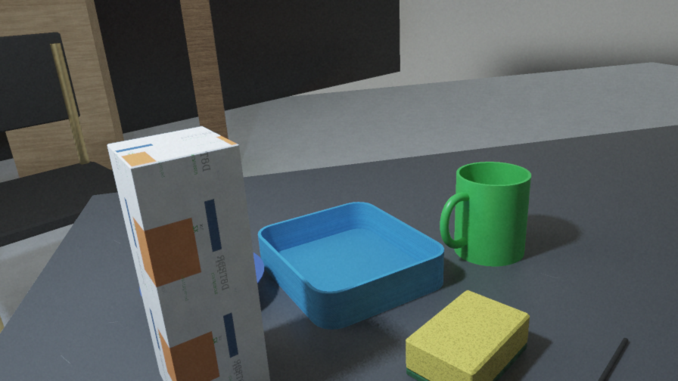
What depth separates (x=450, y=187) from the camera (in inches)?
32.35

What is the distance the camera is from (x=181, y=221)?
34.2 centimetres

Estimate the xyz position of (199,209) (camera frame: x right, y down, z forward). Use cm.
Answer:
(-9.6, 1.3, 34.7)

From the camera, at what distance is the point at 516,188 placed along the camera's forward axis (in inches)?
21.77

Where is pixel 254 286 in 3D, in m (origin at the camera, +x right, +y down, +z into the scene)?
(-0.065, 0.074, 0.390)

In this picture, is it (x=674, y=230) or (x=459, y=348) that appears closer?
(x=459, y=348)

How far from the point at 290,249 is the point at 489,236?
0.245m

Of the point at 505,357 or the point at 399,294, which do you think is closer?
the point at 505,357

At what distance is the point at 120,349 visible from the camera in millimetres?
482

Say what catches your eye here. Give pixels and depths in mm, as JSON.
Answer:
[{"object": "tray", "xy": [350, 260], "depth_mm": 611}, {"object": "sponge", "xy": [468, 341], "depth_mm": 409}, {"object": "box", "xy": [193, 254], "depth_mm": 353}, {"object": "mug", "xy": [489, 213], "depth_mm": 563}]

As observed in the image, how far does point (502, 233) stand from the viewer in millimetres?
570

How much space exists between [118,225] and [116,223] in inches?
0.44

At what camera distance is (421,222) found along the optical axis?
70.6 centimetres

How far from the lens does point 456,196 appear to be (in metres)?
0.564

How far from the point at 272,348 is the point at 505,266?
0.936ft

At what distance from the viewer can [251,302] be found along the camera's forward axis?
0.392 meters

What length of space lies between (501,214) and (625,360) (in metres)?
0.188
